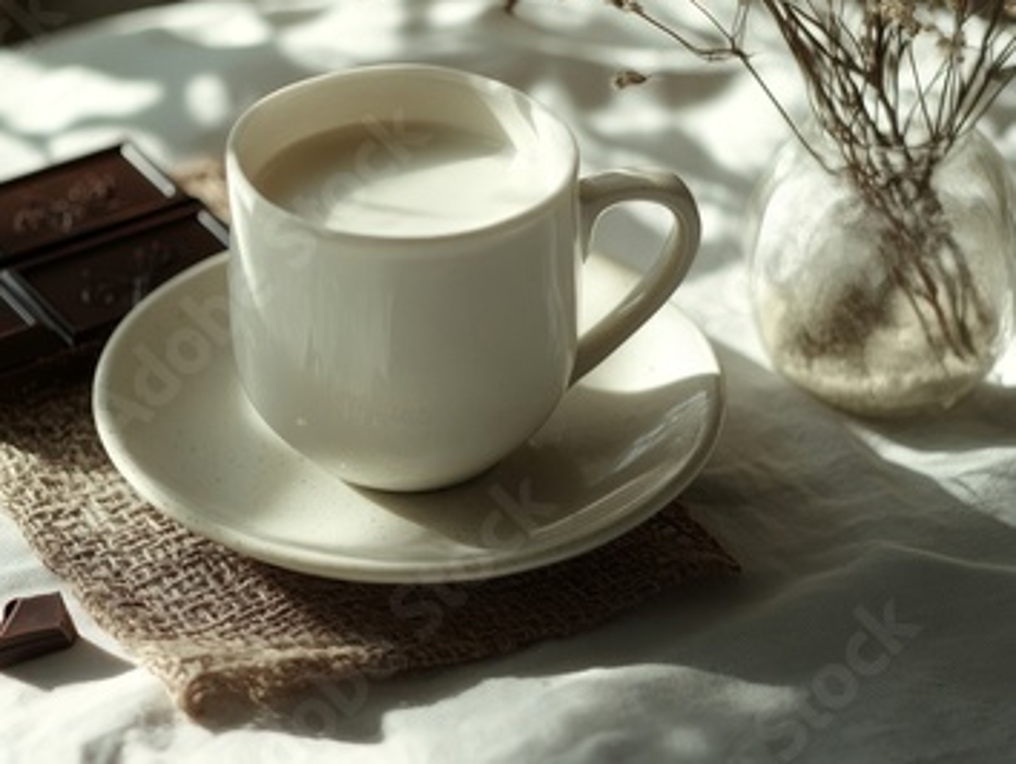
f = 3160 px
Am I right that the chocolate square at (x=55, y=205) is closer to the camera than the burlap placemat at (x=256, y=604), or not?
No
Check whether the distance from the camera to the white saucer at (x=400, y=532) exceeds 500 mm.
Yes
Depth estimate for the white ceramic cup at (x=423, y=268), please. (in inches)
About 28.0 in
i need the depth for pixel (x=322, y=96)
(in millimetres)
About 770 mm
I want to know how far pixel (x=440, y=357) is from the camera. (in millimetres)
About 727 mm
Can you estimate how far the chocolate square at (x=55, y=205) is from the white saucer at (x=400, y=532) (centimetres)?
About 18.1 cm
